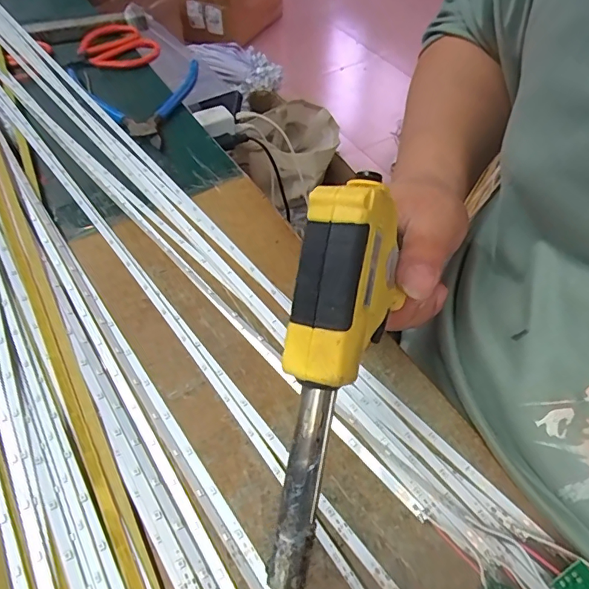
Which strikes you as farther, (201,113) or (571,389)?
(201,113)

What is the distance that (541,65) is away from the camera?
0.241 metres

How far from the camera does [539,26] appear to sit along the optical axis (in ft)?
0.810

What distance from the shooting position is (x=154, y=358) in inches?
11.28

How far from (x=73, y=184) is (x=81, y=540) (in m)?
0.260

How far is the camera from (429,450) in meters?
0.255

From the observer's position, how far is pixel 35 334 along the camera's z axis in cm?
28.3

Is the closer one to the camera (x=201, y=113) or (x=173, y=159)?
(x=173, y=159)

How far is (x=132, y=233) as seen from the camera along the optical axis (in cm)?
34.8

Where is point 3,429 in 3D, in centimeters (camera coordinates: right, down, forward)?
(-15.3, 7.1, 24.3)

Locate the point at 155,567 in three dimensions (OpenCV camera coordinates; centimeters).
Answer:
(-6.6, 12.9, 21.9)

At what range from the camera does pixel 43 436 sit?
24.5 centimetres

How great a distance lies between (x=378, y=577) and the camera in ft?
0.726

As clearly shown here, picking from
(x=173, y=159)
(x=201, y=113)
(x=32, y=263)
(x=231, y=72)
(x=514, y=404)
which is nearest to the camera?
(x=514, y=404)

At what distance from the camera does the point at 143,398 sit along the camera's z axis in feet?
0.881

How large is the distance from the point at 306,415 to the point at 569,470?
13.5 centimetres

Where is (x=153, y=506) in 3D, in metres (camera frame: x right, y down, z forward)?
(-0.071, 0.106, 0.232)

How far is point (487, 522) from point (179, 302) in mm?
221

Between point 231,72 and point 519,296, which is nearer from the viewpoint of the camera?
point 519,296

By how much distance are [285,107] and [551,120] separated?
67.6 cm

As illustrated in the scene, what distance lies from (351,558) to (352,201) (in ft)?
0.564

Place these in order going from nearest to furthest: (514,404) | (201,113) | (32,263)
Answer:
(514,404) < (32,263) < (201,113)

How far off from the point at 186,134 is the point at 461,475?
13.84 inches
